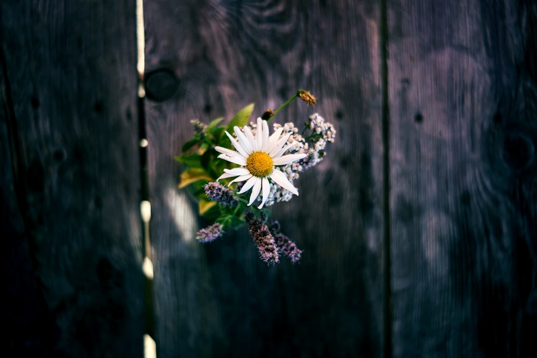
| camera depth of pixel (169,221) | 34.9 centimetres |
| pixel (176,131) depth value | 34.4 centimetres |
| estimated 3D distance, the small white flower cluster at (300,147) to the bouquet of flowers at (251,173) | 3.5 centimetres |
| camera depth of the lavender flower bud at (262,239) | 23.5 centimetres |
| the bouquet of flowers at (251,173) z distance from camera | 23.8 centimetres |
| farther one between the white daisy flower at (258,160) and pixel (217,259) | Pixel (217,259) |
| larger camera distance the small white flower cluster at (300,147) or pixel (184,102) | Pixel (184,102) |
